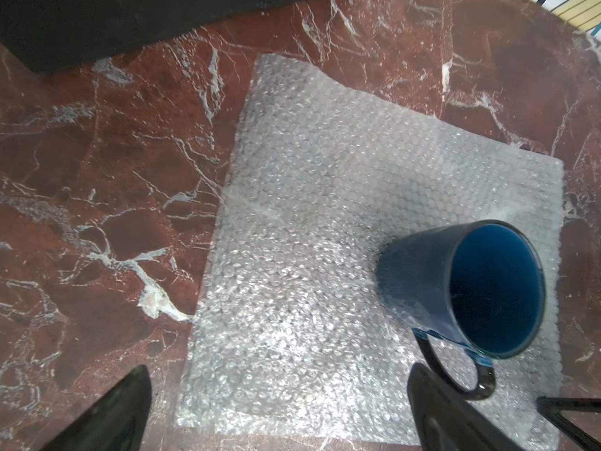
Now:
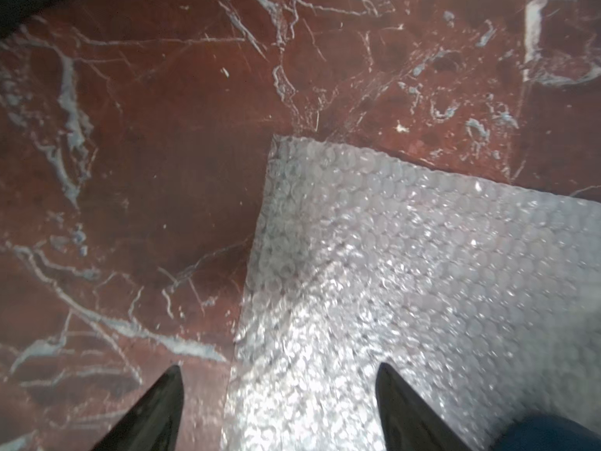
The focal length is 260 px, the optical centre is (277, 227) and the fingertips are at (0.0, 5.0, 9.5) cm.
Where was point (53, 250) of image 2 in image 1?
[195, 144]
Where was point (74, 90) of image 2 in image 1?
[216, 64]
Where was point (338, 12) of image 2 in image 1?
[350, 51]
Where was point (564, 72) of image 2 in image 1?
[462, 100]
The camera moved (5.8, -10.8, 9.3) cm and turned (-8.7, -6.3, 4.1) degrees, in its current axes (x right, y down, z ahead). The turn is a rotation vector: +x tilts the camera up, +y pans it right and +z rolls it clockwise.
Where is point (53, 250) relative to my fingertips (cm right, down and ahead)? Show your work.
Same point in image 1: (195, 144)
Lens distortion: small
Corrected for the turn = (195, 144) rotated by (8.7, 6.3, -4.1) degrees = (214, 107)
Parallax in x = 214 − 53 = 161 px
Pixels from centre = 214 − 277 = -63 px
Depth = (focal length × move right − pixels from centre × move ahead) / parallax = (260 × 5.8 − (-63) × 9.3) / 161 = (1508 − (-585.9)) / 161 = 2093.9 / 161 = 13.0 cm
Right of the camera = (x − centre x) × depth / focal length = (53 − 277) × 13.0 / 260 = -11.2 cm
Down from the camera = (y − centre y) × depth / focal length = (250 − 227) × 13.0 / 260 = 1.1 cm
Offset = (right, down, depth) − fingertips = (-11.2, 1.1, 13.0) − (0.0, 5.0, 9.5) = (-11.2, -3.9, 3.5) cm
Between the fingers? no
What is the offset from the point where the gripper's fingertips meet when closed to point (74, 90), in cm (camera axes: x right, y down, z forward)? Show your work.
Same point in image 1: (216, 64)
Lens distortion: small
Corrected for the turn = (216, 64) rotated by (8.7, 6.3, -4.1) degrees = (226, 12)
Parallax in x = 226 − 74 = 152 px
Pixels from centre = 226 − 277 = -51 px
Depth = (focal length × move right − pixels from centre × move ahead) / parallax = (260 × 5.8 − (-51) × 9.3) / 152 = (1508 − (-474.3)) / 152 = 1982.3 / 152 = 13.0 cm
Right of the camera ≈ -10.2 cm
Down from the camera ≈ -6.4 cm
Offset = (right, down, depth) − fingertips = (-10.2, -6.4, 13.0) − (0.0, 5.0, 9.5) = (-10.2, -11.4, 3.5) cm
Between the fingers? no
